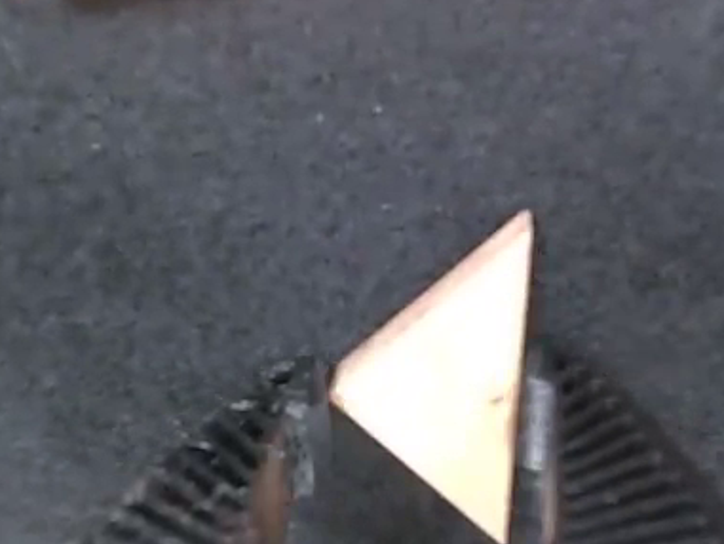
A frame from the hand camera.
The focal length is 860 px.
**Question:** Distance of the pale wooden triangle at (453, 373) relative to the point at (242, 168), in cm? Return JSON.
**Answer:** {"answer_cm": 3.7}

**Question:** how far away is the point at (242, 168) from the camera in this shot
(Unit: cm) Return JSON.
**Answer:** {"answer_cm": 10.3}

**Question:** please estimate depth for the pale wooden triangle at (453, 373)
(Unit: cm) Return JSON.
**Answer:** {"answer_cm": 11.1}

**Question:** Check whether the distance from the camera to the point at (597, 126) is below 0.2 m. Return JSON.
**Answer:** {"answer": true}

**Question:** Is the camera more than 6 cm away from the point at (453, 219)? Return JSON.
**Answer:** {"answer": true}

